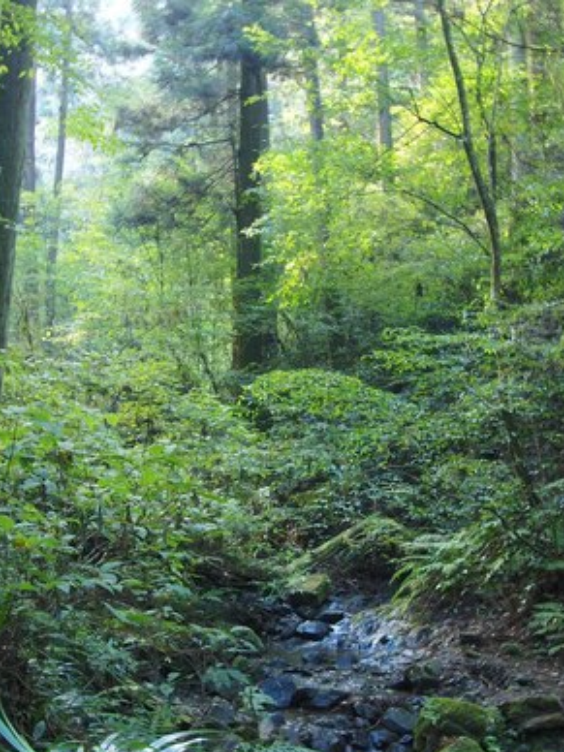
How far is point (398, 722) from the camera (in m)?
7.367
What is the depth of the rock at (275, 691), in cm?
780.9
